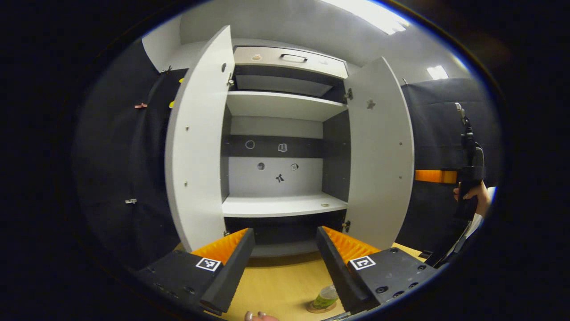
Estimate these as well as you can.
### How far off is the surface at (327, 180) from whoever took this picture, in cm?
approximately 71.8cm

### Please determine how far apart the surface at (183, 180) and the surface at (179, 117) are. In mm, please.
approximately 114mm

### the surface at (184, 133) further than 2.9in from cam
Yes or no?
yes

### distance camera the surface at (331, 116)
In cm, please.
approximately 65.5cm

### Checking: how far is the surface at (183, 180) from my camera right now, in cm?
approximately 18.9cm

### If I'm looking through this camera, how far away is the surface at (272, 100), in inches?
approximately 19.5in

